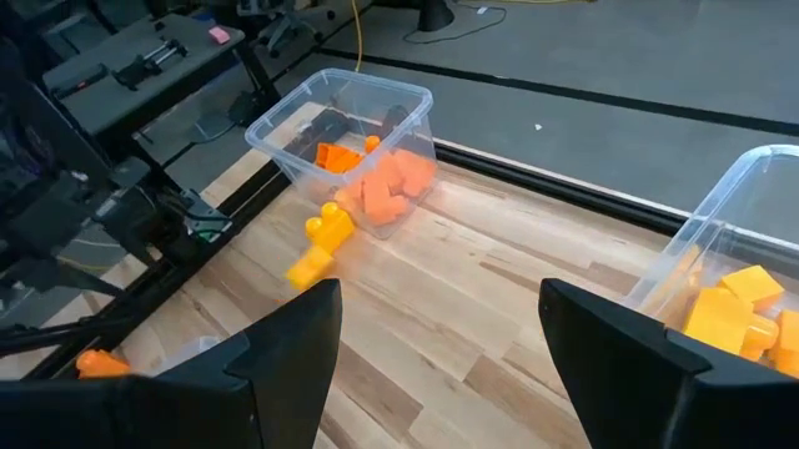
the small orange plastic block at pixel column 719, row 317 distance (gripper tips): 14 inches
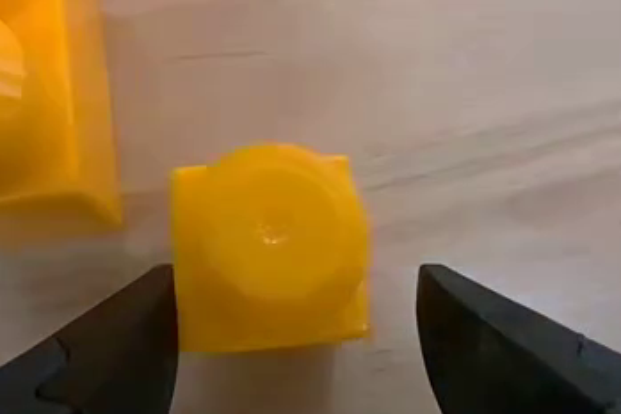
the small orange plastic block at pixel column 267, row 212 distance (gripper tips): 1 inch
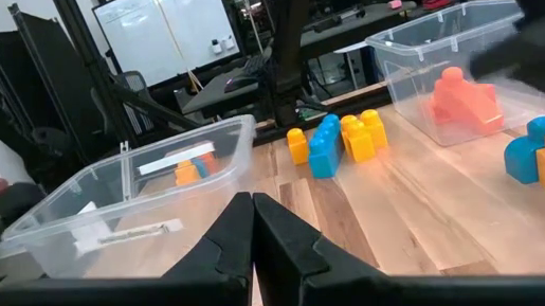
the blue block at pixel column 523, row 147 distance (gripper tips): 15 inches
